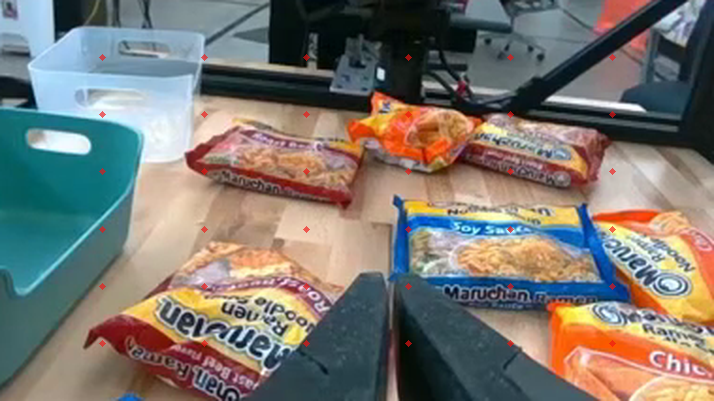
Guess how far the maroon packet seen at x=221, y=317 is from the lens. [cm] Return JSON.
{"value_cm": 30.5}
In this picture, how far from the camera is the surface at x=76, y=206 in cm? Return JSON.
{"value_cm": 42.9}
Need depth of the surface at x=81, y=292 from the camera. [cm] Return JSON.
{"value_cm": 34.8}
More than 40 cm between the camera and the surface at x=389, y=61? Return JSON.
{"value": true}
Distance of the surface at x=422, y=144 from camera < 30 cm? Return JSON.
{"value": false}
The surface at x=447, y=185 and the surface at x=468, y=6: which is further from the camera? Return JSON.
{"value": "surface at x=468, y=6"}
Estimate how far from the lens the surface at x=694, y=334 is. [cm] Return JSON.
{"value_cm": 34.1}
